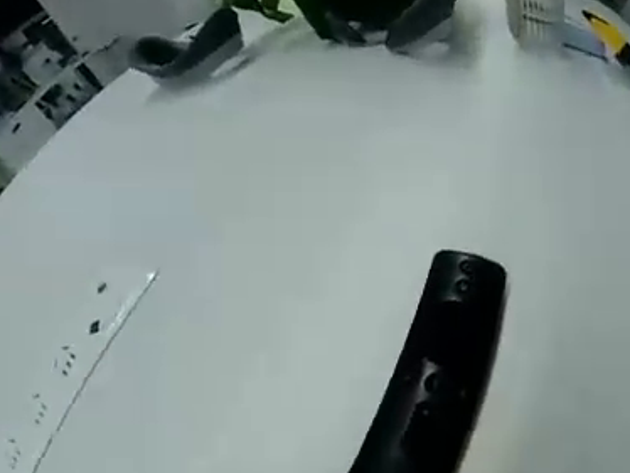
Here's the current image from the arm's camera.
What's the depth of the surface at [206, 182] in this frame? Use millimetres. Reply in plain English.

274 millimetres from the camera.

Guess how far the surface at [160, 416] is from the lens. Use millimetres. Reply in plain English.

153 millimetres or so.

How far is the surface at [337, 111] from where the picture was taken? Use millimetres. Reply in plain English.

Depth: 295 millimetres.

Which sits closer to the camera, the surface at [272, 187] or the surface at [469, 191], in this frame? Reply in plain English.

The surface at [469, 191] is closer to the camera.

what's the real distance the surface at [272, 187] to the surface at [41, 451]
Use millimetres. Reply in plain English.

That's roughly 245 millimetres.

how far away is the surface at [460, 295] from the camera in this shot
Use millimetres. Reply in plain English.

The surface at [460, 295] sits about 147 millimetres away.

